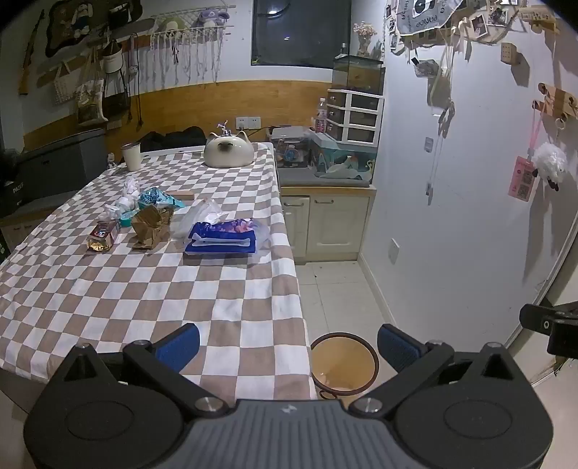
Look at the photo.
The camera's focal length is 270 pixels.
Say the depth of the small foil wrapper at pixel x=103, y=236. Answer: 439 millimeters
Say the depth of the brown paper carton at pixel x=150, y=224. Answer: 490 millimeters
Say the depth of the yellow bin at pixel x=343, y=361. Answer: 988 millimeters
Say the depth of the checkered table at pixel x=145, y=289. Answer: 365 millimeters
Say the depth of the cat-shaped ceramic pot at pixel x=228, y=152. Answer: 822 millimeters
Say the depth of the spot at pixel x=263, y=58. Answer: 1429 millimeters
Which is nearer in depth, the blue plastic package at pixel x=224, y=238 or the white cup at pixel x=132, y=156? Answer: the blue plastic package
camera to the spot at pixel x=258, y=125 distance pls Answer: 1678 millimeters
